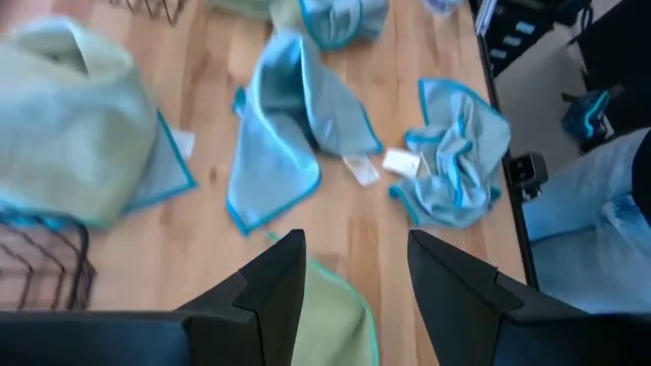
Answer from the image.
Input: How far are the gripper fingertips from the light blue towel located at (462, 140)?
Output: 41.7 cm.
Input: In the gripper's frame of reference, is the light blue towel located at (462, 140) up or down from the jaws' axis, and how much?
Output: 4.4 cm down.
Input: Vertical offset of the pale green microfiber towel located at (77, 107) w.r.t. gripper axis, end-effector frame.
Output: 2.1 cm up.
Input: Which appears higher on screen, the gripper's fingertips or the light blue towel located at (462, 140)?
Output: The light blue towel located at (462, 140).
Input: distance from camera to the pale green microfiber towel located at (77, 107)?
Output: 30.5 cm.
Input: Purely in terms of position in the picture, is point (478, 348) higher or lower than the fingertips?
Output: Lower.
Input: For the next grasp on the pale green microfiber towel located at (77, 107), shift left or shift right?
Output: Left.
